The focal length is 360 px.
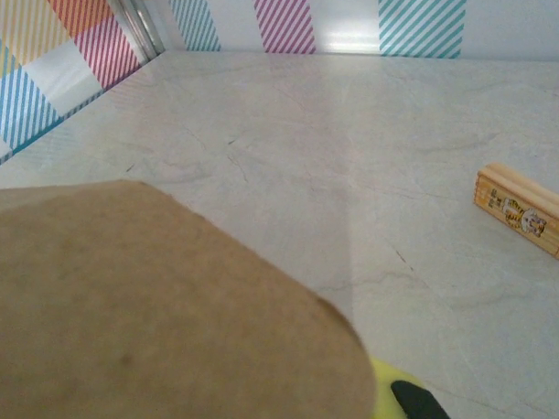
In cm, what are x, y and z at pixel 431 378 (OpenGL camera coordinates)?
(7.5, -8.3, -17.7)

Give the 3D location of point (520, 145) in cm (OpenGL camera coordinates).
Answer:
(17.9, 4.8, -26.8)

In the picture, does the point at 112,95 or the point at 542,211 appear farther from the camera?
the point at 112,95

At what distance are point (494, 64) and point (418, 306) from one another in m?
0.27

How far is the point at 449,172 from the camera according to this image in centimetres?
26.7

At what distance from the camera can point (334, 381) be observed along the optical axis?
7.0cm

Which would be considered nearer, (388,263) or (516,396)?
(516,396)

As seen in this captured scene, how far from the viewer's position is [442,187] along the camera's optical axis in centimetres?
25.9

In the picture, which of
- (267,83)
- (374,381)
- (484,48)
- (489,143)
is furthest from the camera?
(267,83)

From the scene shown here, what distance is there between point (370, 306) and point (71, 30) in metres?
0.60

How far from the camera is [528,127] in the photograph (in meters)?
0.28

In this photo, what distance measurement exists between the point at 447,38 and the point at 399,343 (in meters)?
0.32

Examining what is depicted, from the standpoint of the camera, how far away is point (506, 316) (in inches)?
7.41

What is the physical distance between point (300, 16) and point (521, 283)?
39.1 cm

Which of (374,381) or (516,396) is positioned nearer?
(374,381)

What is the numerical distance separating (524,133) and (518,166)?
0.04 m

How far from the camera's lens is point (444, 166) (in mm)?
273

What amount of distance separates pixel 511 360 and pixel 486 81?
0.849 feet

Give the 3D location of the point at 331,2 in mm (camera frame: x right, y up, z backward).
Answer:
(60, 239, -412)

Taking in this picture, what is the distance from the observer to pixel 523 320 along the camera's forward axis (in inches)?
7.28

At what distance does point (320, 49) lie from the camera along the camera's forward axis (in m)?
0.46

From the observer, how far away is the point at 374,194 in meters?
0.27

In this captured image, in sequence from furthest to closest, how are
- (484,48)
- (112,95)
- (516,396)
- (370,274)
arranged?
1. (112,95)
2. (484,48)
3. (370,274)
4. (516,396)
